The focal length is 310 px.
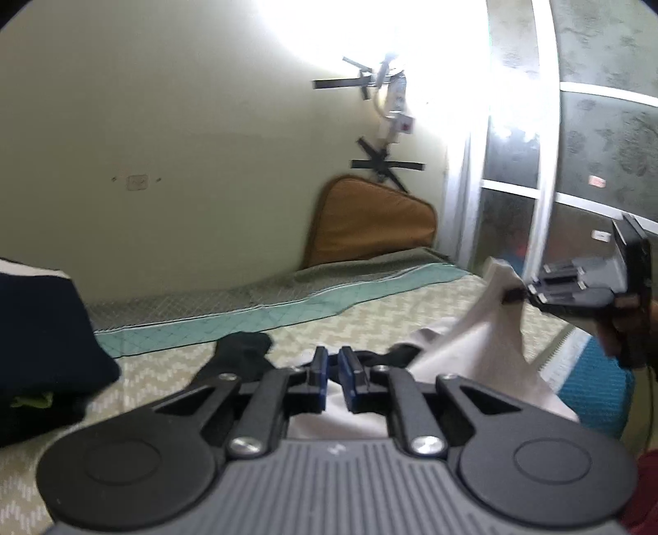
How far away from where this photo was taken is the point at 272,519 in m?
0.039

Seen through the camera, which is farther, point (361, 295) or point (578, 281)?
point (361, 295)

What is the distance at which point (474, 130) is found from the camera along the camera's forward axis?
2.345 feet

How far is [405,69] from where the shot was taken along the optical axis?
591 mm

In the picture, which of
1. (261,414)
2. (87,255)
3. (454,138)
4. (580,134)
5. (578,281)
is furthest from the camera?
(454,138)

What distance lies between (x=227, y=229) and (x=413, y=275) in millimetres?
382

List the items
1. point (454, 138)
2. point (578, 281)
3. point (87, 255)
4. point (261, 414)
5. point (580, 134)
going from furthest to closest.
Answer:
point (454, 138) → point (580, 134) → point (87, 255) → point (578, 281) → point (261, 414)

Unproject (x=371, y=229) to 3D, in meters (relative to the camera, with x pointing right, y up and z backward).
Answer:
(0.076, 0.112, -0.663)

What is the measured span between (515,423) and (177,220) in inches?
20.54

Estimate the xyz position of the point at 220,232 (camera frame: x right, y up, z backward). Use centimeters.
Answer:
(-20.5, 8.5, -50.7)

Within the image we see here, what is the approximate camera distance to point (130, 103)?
0.345 metres

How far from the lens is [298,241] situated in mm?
601

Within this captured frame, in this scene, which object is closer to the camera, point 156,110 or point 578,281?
point 578,281

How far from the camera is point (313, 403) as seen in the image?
9.2cm

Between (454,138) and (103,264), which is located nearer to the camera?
(103,264)

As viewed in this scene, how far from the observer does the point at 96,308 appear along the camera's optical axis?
0.399 metres

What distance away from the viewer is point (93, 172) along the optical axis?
34.7 centimetres

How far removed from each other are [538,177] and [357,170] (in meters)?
0.451

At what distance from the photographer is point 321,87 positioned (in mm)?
522

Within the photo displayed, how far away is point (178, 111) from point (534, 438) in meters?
0.561

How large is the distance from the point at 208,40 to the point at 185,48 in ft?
0.147

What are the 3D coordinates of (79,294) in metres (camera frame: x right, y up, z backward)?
(-0.429, -0.024, -0.377)

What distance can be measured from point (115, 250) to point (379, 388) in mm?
495
